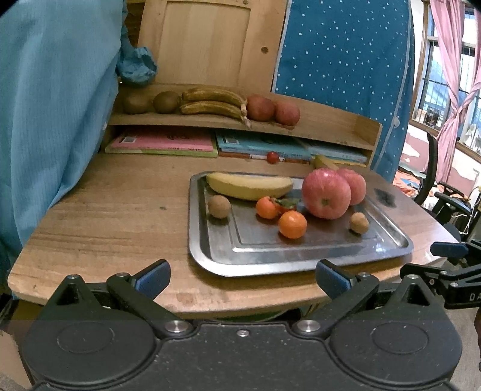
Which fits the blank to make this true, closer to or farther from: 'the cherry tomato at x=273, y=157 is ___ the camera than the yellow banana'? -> Farther from.
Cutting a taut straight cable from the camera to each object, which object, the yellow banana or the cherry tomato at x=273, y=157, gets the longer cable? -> The cherry tomato.
